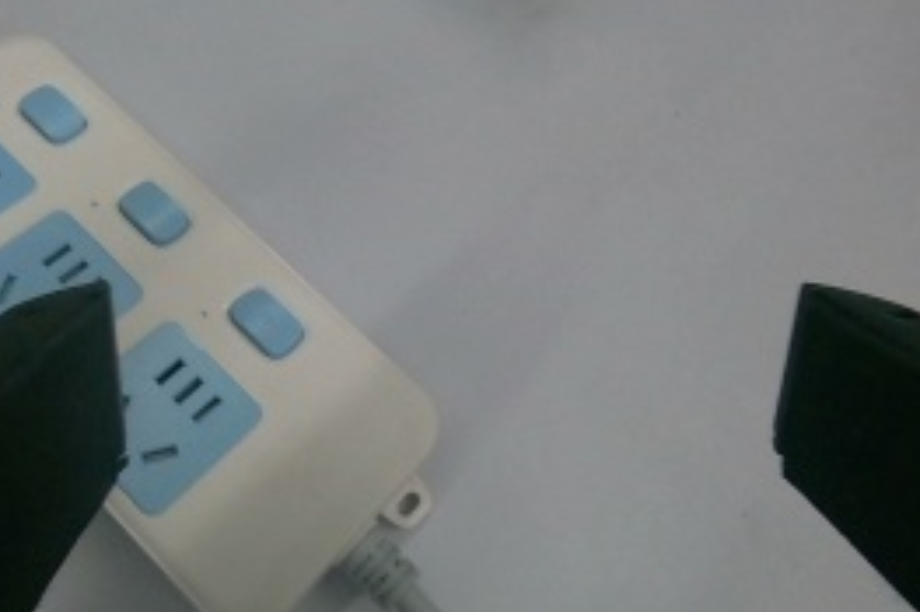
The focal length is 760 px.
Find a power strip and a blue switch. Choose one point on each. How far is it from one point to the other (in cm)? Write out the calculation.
Power strip: at (8, 187), depth ≈ 19.4 cm
Blue switch: at (260, 312), depth ≈ 18.8 cm
Offset in the image plane ≈ 7.3 cm
Depth offset = 19.4 - 18.8 = 0.6 cm
Distance = √(offset in the image plane² + depth offset²) = √(7.3² + 0.6²) = 7.3 cm
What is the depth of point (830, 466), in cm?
8.7
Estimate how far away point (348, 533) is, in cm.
17.1
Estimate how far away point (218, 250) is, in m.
0.196
